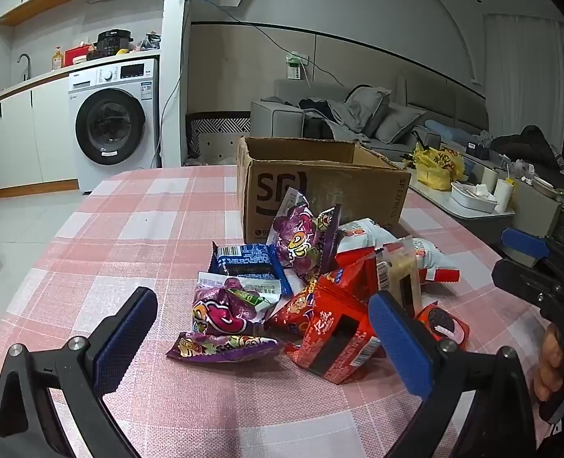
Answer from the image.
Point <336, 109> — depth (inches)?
67.1 inches
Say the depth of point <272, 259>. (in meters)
0.285 meters
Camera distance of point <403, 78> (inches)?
83.9 inches
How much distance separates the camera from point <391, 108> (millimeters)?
1823 millimeters
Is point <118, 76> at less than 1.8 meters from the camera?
Yes
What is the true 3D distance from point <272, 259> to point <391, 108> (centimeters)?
208.2 centimeters
